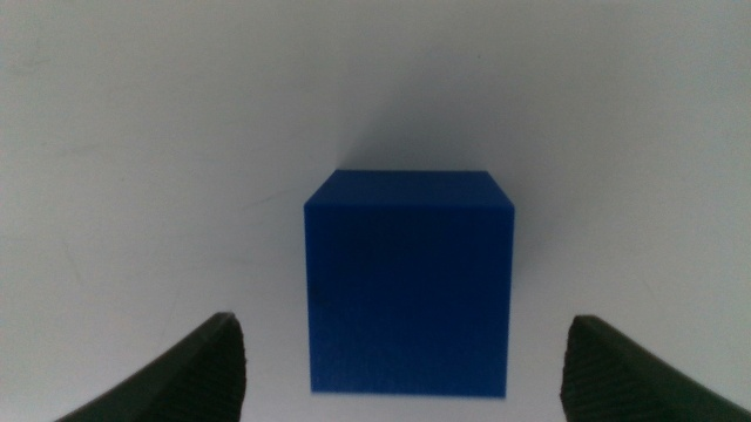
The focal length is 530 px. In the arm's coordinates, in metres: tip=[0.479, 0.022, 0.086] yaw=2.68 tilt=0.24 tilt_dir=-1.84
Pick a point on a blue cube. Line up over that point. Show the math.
Blue cube: pixel (411, 229)
Going straight down, the gripper lands at: (400, 340)
Gap right in the picture ≈ 0.003 m
Gap up in the picture ≈ 0.028 m
Picture right, in the arm's axes = (cos(yaw), sin(yaw)) = (cos(2.68), sin(2.68)) = (-0.895, 0.445)
Picture up, in the arm's axes = (-sin(yaw), cos(yaw)) = (-0.445, -0.895)
Move = gap right * picture right + gap up * picture up = 0.003 * (-0.895, 0.445) + 0.028 * (-0.445, -0.895) = (-0.015, -0.024) m
Target = tip + move = (0.479, 0.022) + (-0.015, -0.024) = (0.464, -0.002) m
Length of the move = sqrt((-0.015)^2 + (-0.024)^2) = 0.028 m
Lined up before moving (within 0.02 m)? 0.028 >= 0.02, so no
